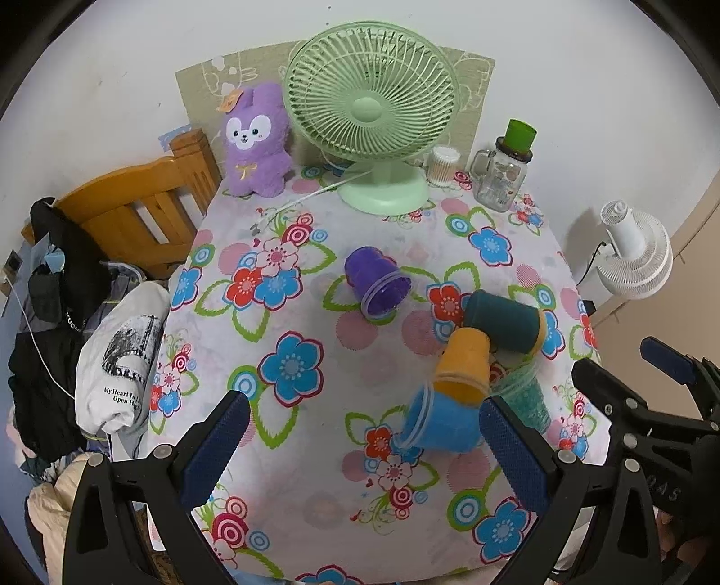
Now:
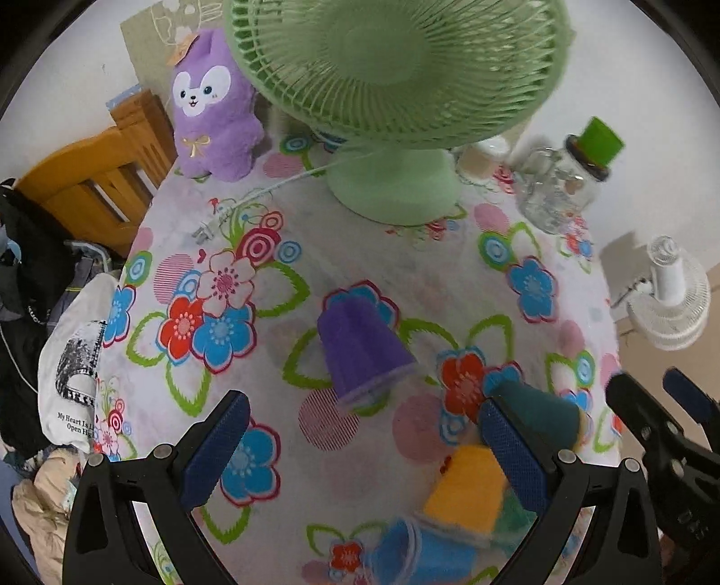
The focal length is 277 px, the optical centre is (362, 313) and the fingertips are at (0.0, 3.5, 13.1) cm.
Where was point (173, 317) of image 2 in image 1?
[237, 281]
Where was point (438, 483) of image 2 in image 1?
[439, 361]
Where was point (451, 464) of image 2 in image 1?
[446, 347]
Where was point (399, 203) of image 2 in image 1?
[389, 202]
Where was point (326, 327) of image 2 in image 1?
[351, 270]
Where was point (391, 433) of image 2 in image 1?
[401, 336]
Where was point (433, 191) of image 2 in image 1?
[411, 193]
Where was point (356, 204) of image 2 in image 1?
[360, 205]
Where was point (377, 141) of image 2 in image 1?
[371, 160]
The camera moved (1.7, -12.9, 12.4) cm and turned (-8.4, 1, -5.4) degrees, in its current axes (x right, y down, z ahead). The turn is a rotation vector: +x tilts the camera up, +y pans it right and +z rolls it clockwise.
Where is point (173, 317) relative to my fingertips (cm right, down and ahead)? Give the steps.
Same point in image 1: (237, 281)
Lens distortion: too large to triangulate
Estimated depth ≈ 25.2 cm
Right of the camera ≈ -20.7 cm
Down from the camera ≈ 0.4 cm
Offset = (right, down, depth) − fingertips = (-20.7, 0.4, 25.2) − (0.0, 3.5, 13.1) = (-20.7, -3.1, 12.1) cm
Between the fingers? no
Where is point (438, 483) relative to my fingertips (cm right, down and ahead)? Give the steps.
Same point in image 1: (439, 361)
Lens distortion: too large to triangulate
Estimated depth ≈ 20.2 cm
Right of the camera ≈ 6.6 cm
Down from the camera ≈ 14.8 cm
Offset = (right, down, depth) − fingertips = (6.6, 14.8, 20.2) − (0.0, 3.5, 13.1) = (6.6, 11.3, 7.1) cm
Between the fingers? no
